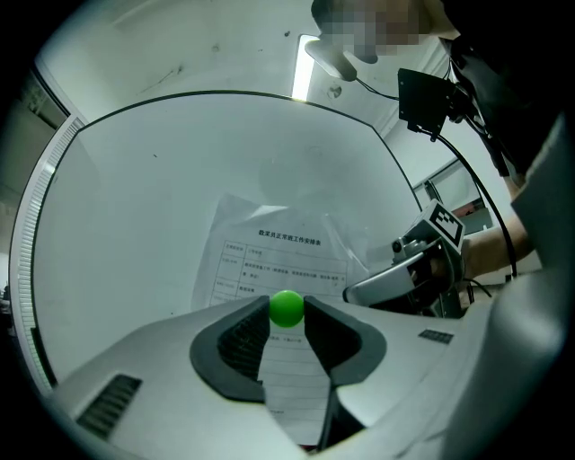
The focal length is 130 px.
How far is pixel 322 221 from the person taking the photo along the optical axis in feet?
0.679

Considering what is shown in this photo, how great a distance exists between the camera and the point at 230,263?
5.92 inches

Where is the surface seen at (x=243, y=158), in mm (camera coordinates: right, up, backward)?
(-71, 116, -200)

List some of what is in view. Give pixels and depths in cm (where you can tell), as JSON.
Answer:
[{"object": "whiteboard", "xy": [162, 180]}, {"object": "small green ball", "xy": [287, 308], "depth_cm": 10.4}]

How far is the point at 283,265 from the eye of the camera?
0.552ft

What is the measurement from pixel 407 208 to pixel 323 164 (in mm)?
306

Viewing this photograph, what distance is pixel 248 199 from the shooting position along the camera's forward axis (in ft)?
0.595

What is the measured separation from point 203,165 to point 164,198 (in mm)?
74

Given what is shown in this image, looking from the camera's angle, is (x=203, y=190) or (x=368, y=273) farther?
(x=368, y=273)

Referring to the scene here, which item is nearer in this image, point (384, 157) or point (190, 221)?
point (190, 221)

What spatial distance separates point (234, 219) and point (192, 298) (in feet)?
0.352

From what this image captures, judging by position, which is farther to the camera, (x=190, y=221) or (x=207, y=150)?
(x=207, y=150)

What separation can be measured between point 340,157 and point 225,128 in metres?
0.254

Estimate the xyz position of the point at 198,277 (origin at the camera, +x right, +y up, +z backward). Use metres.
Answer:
(-0.101, -0.055, -0.135)

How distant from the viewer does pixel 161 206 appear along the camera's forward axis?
142 millimetres

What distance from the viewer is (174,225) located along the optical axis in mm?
142

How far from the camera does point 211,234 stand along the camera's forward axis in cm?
15.3

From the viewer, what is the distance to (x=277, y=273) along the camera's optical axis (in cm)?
16.3
